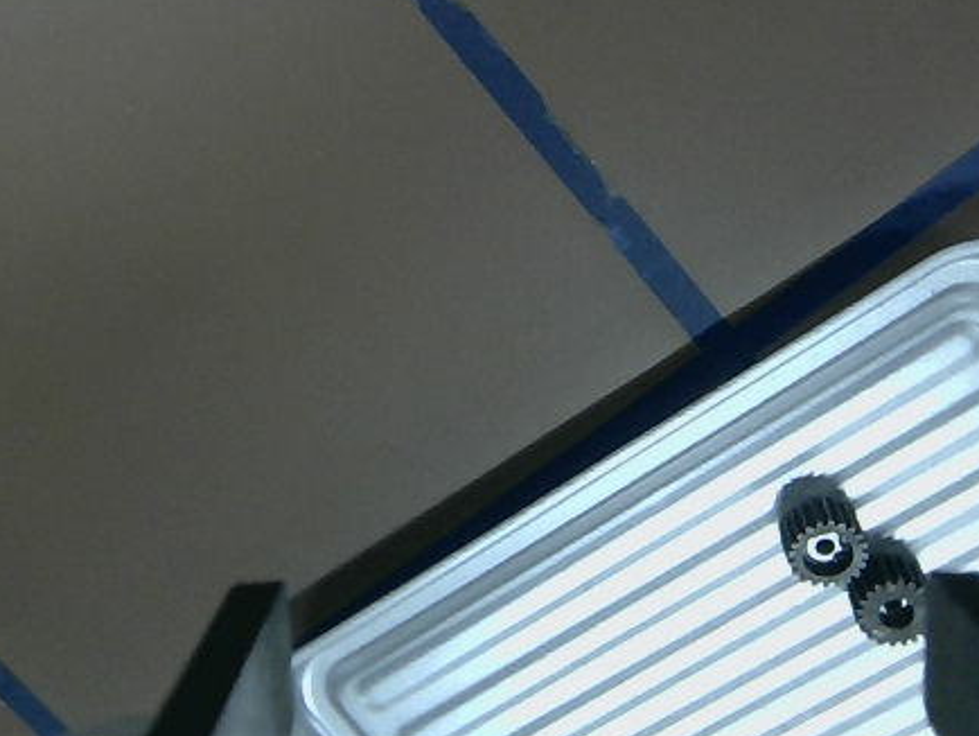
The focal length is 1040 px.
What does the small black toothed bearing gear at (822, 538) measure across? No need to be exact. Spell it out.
two centimetres
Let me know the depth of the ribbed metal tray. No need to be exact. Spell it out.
thirty centimetres
